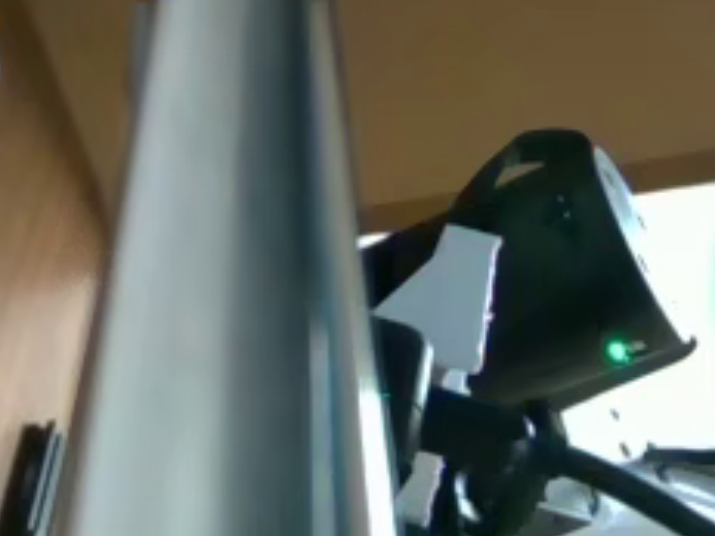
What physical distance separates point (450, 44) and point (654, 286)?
0.689m

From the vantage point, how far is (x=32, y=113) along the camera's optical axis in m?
0.844

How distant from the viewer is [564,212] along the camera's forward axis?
25.5 centimetres

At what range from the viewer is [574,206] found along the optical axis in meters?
0.255

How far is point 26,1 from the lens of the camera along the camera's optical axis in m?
0.881

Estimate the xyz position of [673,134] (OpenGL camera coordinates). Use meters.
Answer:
(0.291, 0.127, -0.966)

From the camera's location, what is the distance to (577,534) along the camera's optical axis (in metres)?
0.371

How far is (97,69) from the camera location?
923 millimetres

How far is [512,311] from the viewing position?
0.257 metres

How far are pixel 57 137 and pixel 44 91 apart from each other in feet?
0.145

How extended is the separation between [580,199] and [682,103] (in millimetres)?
743

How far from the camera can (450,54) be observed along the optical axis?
2.995 feet

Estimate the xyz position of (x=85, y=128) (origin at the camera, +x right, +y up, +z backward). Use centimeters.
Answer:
(-26.8, 13.6, -95.8)

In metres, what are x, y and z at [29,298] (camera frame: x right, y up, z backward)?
(-0.256, -0.024, -0.766)

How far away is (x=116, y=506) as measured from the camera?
0.204ft
